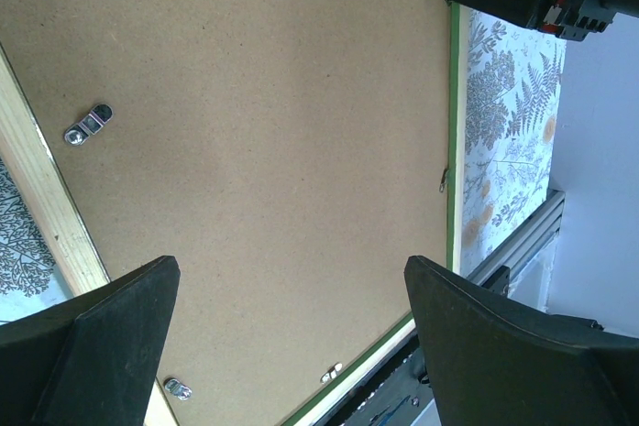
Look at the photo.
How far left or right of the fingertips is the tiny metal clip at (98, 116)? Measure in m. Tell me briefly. Roughly 0.088 metres left.
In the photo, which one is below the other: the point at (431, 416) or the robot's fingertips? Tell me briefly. The point at (431, 416) appears below the robot's fingertips in the photo.
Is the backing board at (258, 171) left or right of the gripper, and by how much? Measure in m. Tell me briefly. 0.023 metres left.
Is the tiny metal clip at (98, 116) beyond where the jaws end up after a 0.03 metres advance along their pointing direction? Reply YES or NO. YES
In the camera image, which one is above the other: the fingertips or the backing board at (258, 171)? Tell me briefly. In the camera image, the backing board at (258, 171) is above the fingertips.
